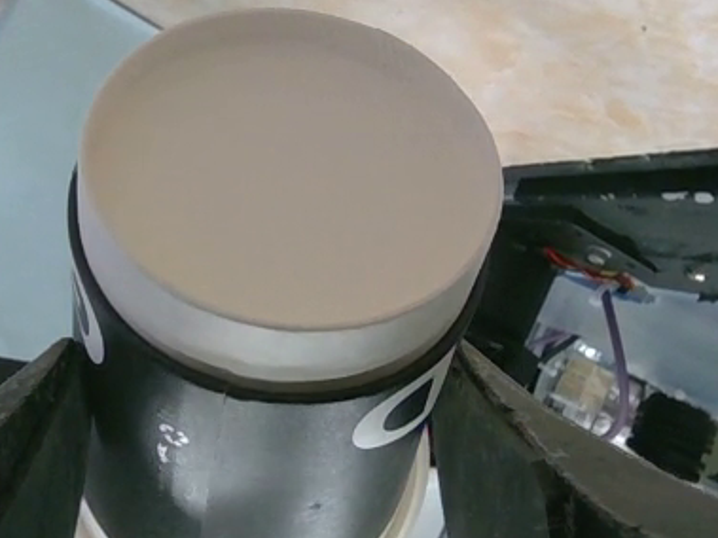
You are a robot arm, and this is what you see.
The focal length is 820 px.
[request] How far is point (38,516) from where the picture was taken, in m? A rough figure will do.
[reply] 0.09 metres
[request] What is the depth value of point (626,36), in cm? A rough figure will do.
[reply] 26 centimetres
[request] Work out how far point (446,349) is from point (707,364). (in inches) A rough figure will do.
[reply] 25 inches
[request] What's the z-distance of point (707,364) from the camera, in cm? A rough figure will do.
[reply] 70 centimetres
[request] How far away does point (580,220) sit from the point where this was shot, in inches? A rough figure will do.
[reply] 18 inches
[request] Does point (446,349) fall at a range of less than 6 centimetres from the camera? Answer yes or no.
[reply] no
